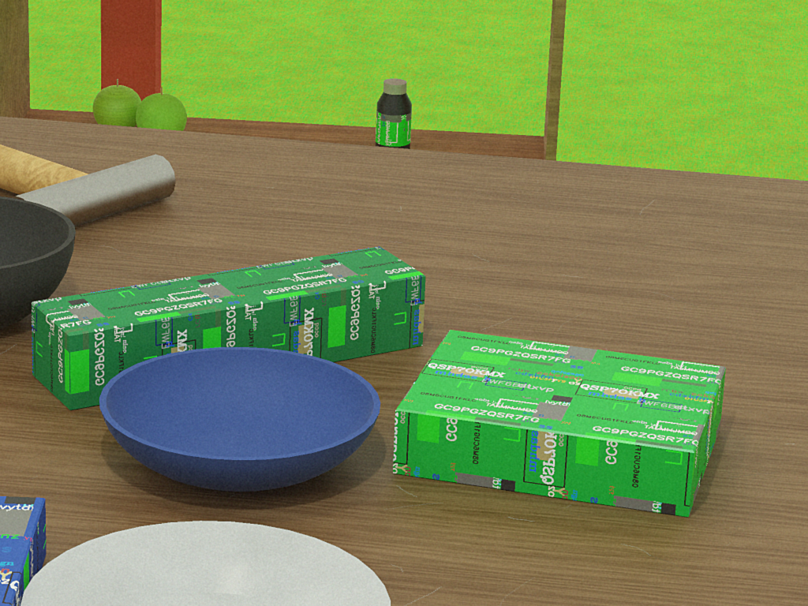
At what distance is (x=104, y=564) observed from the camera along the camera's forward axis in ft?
3.297

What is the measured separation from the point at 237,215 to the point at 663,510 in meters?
0.434

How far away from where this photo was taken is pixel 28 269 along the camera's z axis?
1.233 meters

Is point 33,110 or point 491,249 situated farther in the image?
point 33,110

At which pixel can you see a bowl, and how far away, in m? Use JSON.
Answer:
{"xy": [239, 416], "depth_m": 1.169}

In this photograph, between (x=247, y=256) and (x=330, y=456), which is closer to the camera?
(x=330, y=456)

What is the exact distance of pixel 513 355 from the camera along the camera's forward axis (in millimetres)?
1182

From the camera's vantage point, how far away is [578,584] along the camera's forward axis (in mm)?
1038

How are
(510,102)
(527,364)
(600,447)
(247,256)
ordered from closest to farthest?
(600,447)
(527,364)
(247,256)
(510,102)

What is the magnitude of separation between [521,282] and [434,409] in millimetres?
260

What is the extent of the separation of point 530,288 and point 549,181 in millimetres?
189

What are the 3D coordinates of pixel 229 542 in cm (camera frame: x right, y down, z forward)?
(-7.2, 9.9, 102.5)

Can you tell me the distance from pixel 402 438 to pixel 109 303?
0.176m

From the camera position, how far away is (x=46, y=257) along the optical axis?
123.9 cm

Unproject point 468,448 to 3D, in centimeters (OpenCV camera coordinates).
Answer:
(2.9, 6.6, 111.6)

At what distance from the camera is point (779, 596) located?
103.5 cm

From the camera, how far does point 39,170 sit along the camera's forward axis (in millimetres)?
1442

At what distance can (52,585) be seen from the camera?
3.218 ft
